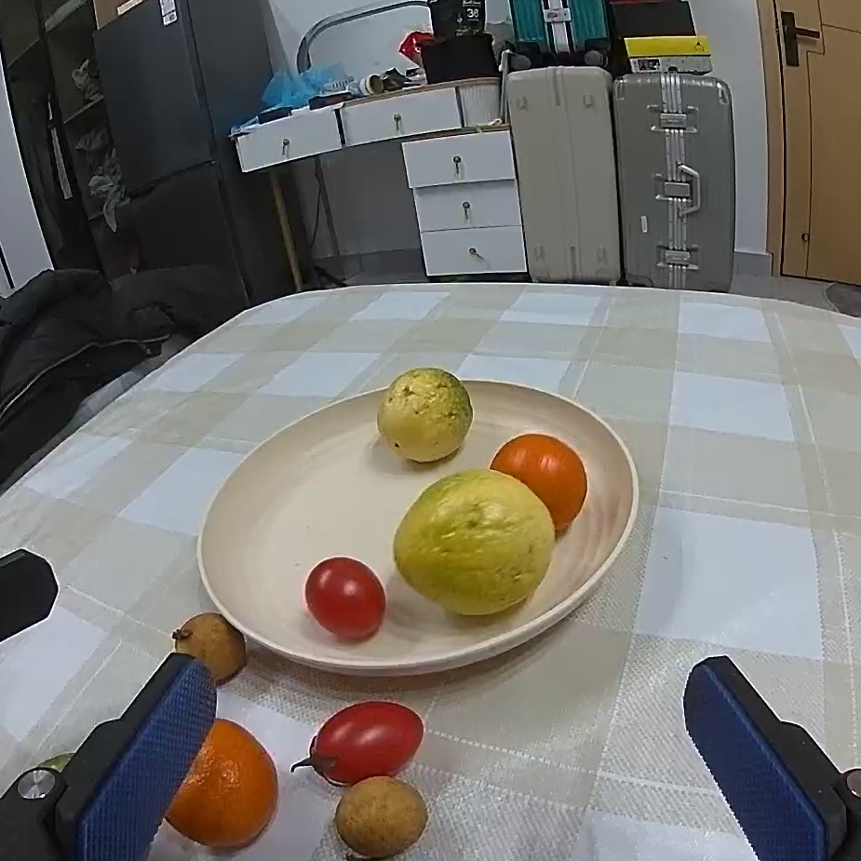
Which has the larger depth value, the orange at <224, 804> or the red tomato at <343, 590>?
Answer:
the red tomato
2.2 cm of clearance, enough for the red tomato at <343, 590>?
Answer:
nope
